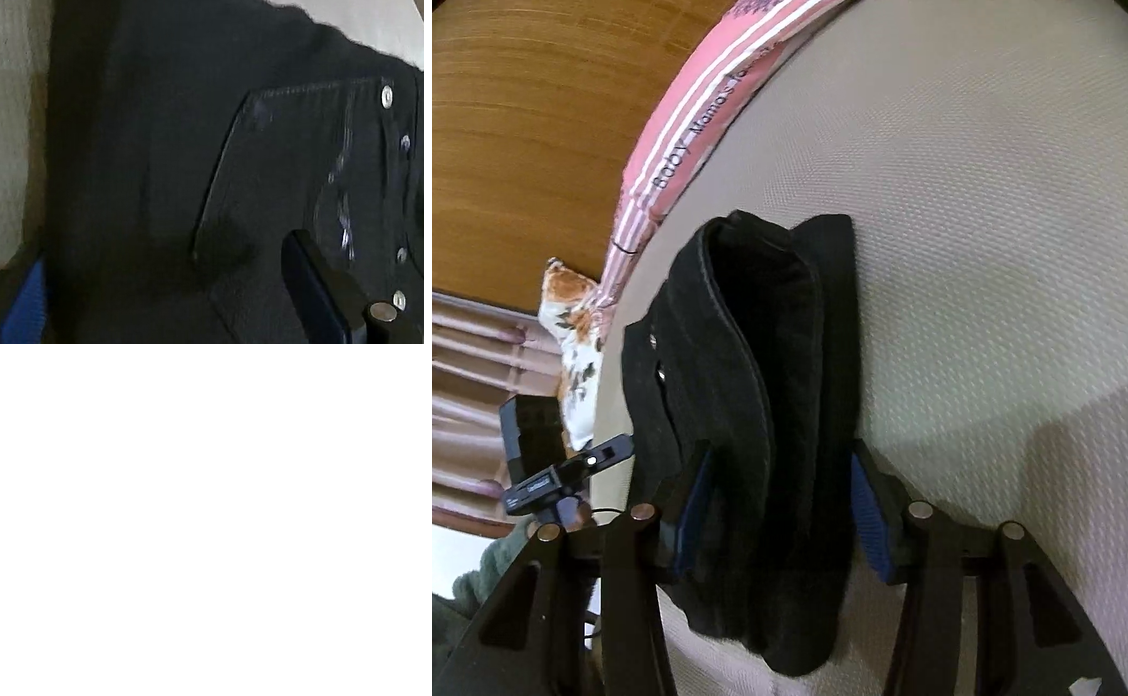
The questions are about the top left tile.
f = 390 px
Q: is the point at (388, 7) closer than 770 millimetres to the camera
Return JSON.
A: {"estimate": true}
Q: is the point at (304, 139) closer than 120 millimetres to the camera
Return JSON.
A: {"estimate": false}
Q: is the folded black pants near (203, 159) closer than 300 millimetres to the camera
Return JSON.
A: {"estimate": true}
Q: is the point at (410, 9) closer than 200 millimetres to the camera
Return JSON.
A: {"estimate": false}
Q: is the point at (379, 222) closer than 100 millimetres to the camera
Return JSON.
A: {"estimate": false}
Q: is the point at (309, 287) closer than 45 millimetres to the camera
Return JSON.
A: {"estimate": false}
